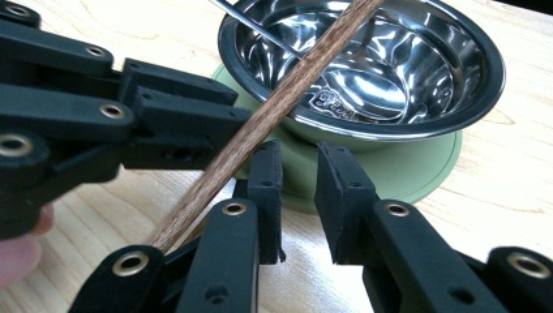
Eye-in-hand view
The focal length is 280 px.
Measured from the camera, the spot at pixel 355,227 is 7 centimetres away.
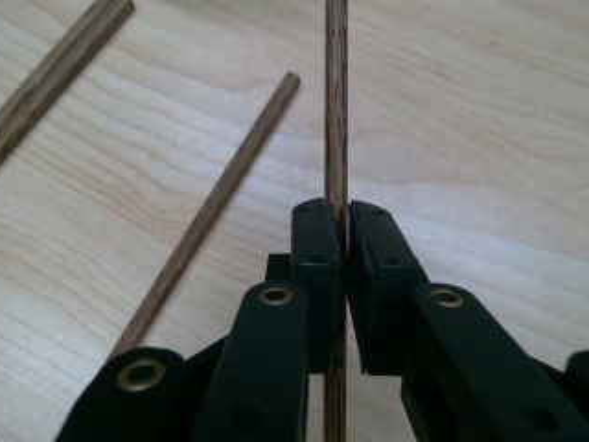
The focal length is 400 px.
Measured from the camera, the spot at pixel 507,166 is 17 centimetres away.
